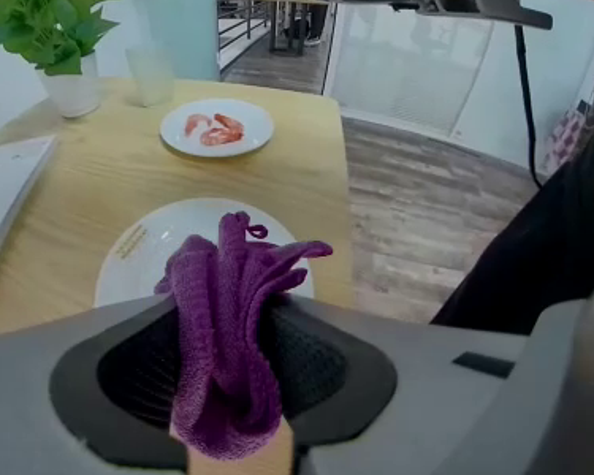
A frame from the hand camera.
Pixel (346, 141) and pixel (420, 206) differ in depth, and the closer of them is pixel (420, 206).
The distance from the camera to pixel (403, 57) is five feet.
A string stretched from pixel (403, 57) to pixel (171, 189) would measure six feet.
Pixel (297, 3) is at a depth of eight feet.
